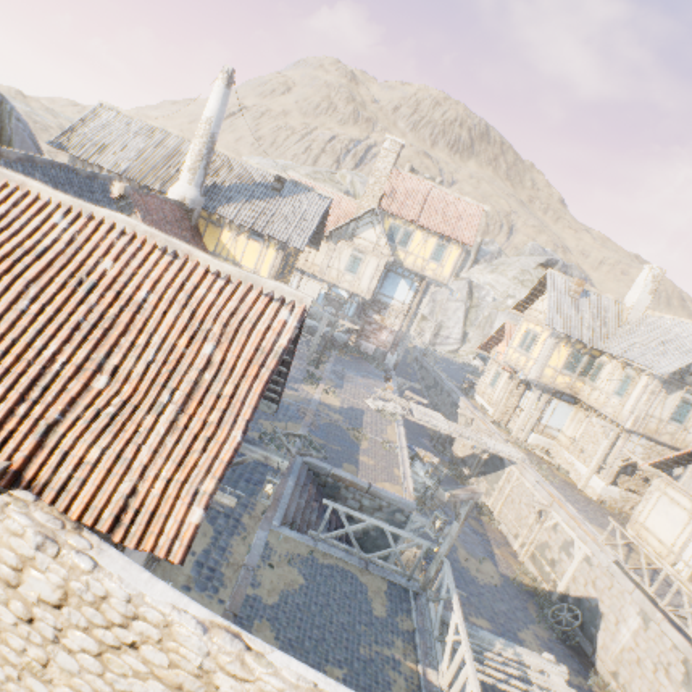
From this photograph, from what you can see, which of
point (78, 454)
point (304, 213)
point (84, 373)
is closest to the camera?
point (78, 454)

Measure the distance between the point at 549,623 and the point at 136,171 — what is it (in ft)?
88.4

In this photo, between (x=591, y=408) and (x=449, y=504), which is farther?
(x=591, y=408)

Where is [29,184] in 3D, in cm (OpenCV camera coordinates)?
(-513, -260, 813)

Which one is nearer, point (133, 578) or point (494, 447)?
point (133, 578)

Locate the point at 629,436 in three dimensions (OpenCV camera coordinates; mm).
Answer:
(14071, 4526, 26444)

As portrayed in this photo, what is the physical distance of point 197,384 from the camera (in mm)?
7126

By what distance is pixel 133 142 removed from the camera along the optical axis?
26.3 meters

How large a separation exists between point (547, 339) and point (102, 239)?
86.9 ft

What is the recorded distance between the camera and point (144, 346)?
718 cm

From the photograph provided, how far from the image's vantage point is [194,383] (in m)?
7.08

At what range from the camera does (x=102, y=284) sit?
7576mm

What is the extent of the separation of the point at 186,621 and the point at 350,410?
752 inches

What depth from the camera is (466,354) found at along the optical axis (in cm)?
6970

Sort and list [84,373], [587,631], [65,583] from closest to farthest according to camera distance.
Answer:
[65,583] < [84,373] < [587,631]

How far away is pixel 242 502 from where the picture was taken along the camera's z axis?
13.1 meters

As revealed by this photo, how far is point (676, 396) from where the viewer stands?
2592 centimetres

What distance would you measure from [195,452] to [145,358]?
1.57m

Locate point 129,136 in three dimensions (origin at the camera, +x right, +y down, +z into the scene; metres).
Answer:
(-11.32, -10.92, 26.57)

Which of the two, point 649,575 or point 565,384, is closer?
point 649,575

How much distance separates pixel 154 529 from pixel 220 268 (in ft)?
13.4

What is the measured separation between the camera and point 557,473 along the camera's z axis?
2876 centimetres

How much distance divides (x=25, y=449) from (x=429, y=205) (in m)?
33.6
